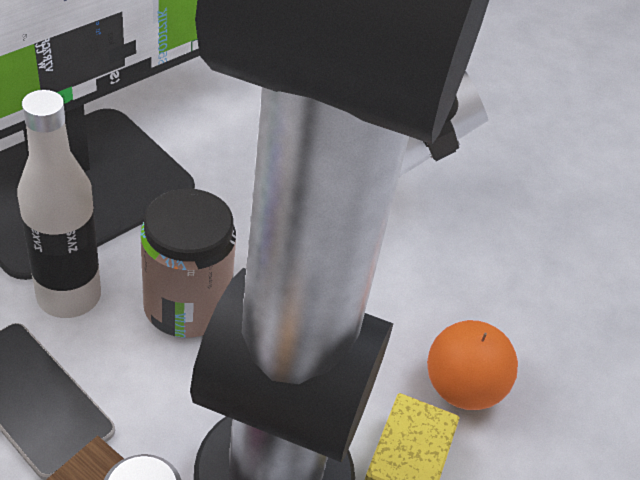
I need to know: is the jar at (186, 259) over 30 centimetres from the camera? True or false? True
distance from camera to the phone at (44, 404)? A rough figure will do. Roughly 76 centimetres
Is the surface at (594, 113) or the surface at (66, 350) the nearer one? The surface at (66, 350)
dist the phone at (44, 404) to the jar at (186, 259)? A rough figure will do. Roughly 17 centimetres
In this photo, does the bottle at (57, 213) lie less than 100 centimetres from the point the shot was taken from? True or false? True
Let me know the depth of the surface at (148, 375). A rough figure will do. Roughly 80 centimetres
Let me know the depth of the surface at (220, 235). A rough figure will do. Roughly 76 centimetres
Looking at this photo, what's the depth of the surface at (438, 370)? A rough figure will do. Roughly 79 centimetres
